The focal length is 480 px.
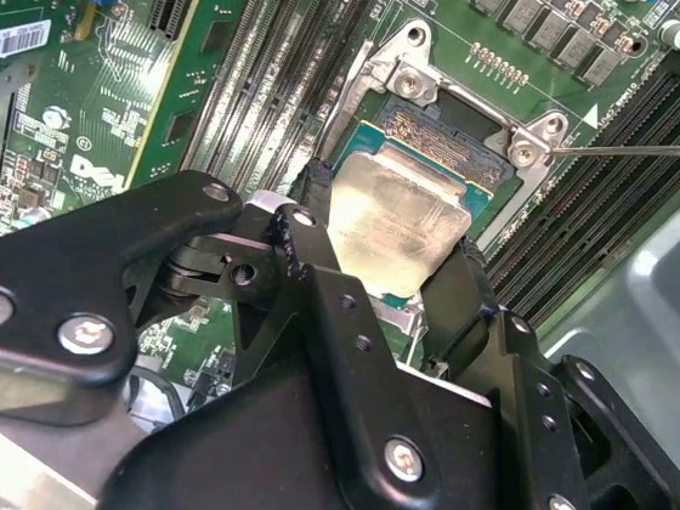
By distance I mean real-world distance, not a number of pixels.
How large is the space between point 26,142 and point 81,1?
0.210 ft

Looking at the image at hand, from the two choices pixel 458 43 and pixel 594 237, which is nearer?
pixel 458 43

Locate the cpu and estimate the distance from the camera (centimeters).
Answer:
(392, 215), 14.1 centimeters

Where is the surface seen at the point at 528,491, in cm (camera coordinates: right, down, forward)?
(2.7, 3.4, 6.7)

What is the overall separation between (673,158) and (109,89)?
0.632 feet

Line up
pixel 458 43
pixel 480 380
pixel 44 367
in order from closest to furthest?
pixel 44 367, pixel 480 380, pixel 458 43

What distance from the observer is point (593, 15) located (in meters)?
0.141

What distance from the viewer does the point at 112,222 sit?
82mm

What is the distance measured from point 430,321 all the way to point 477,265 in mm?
22

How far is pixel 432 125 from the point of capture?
0.523ft

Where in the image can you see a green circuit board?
(67, 158)

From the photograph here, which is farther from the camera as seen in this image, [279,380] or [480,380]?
[480,380]

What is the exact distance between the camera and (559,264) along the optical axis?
0.189m

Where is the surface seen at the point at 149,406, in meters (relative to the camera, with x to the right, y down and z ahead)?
(-0.105, 0.083, 0.268)

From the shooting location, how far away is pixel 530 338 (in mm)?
116

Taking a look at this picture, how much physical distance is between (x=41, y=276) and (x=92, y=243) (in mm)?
11

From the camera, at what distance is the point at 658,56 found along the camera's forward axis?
14.7cm

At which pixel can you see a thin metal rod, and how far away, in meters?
[649,151], 0.124 meters

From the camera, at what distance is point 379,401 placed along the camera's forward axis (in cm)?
6.8

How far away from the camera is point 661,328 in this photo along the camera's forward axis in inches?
6.48
